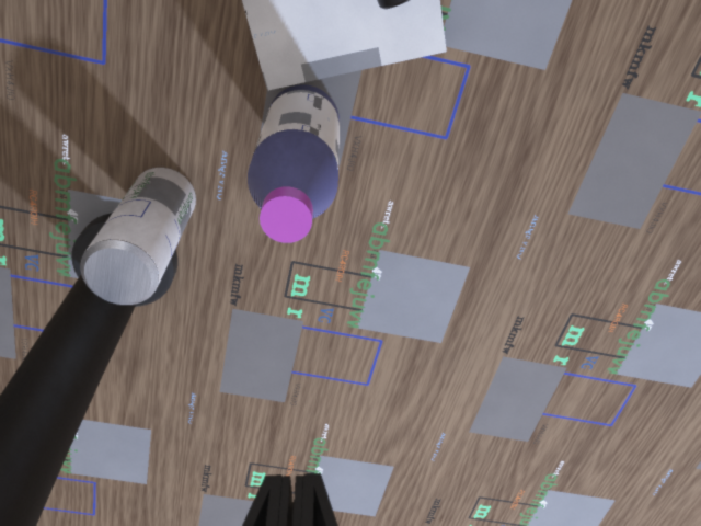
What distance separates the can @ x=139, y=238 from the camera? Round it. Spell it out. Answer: Seventeen inches
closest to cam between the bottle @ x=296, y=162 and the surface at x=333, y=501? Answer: The bottle @ x=296, y=162
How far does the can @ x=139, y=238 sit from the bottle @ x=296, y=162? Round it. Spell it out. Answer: Five inches
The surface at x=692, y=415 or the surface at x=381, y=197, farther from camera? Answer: The surface at x=692, y=415
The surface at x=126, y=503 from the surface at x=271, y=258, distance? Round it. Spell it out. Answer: Sixteen inches
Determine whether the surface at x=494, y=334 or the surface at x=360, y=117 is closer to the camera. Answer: The surface at x=360, y=117
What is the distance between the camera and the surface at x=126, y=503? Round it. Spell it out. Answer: Thirty inches
